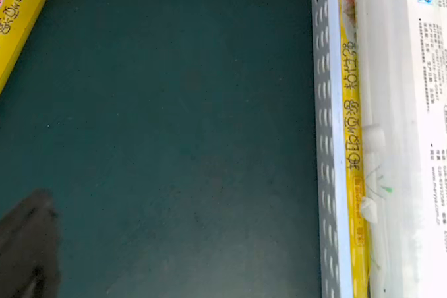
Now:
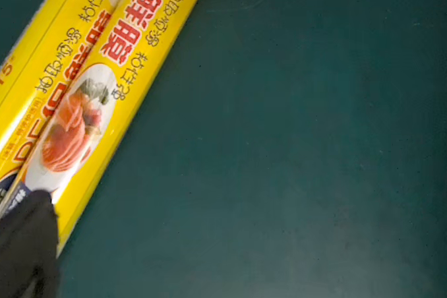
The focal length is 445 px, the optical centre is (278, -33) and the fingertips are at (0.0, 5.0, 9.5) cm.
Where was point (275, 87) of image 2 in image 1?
[142, 57]
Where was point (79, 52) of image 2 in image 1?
out of view
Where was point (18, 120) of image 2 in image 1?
out of view
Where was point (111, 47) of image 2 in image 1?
out of view
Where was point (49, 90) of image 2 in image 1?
out of view
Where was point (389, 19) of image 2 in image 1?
out of view
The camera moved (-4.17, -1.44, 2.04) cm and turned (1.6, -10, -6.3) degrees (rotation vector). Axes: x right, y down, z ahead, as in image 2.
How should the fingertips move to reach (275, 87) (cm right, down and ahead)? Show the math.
Match in image 1: (142, 57)
Lens distortion: small
With the camera's turn undone = (142, 57) rotated by (-1.6, 10, 6.3) degrees = (213, 55)
Shift in x = 213 - 275 = -62 px
Pixels from centre = 213 - 278 = -65 px
Depth = (focal length × move right - pixels from centre × move ahead) / shift = (445 × (-4.17) - (-65) × 2.04) / (-62) = (-1855.65 - (-132.6)) / (-62) = -1723.05 / (-62) = 27.8 cm
Right of the camera ≈ -0.2 cm
Down from the camera ≈ 7.0 cm
Offset = (right, down, depth) - fingertips = (-0.2, 7.0, 27.8) - (0.0, 5.0, 9.5) = (-0.2, 2.0, 18.3) cm
Would the fingertips close on that exact spot? no
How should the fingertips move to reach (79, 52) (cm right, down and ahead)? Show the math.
Match in image 1: out of view, so can't triangulate
Depth by eye ≈ 25.9 cm
Right of the camera ≈ -11.6 cm
Down from the camera ≈ 4.6 cm
Offset = (right, down, depth) - fingertips = (-11.6, 4.6, 25.9) - (0.0, 5.0, 9.5) = (-11.6, -0.4, 16.4) cm
Would the fingertips close on that exact spot? no
